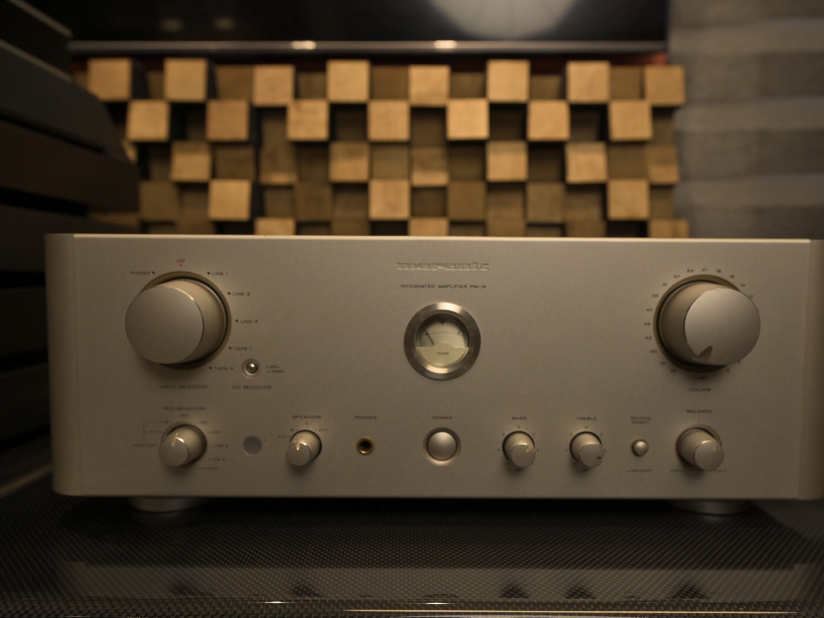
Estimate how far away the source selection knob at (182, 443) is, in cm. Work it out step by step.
Edge pixels: (158, 447), (205, 447)
Physical size ≈ 2.6 cm
Size in pixels = 205 − 158 = 47 px
Focal length ≈ 630 px
Depth = focal length × physical size / size in pixels = 630 × 2.6 / 47 = 34.9 cm
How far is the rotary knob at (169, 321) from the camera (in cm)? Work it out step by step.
Edge pixels: (125, 321), (227, 321)
Physical size ≈ 5.4 cm
Size in pixels = 227 − 125 = 102 px
Depth = focal length × physical size / size in pixels = 630 × 5.4 / 102 = 33.4 cm
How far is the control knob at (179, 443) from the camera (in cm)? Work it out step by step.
Edge pixels: (158, 447), (205, 447)
Physical size ≈ 2.6 cm
Size in pixels = 205 − 158 = 47 px
Depth = focal length × physical size / size in pixels = 630 × 2.6 / 47 = 34.9 cm
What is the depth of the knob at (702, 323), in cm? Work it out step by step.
Edge pixels: (656, 323), (760, 323)
Physical size ≈ 5.6 cm
Size in pixels = 760 − 656 = 104 px
Depth = focal length × physical size / size in pixels = 630 × 5.6 / 104 = 33.9 cm
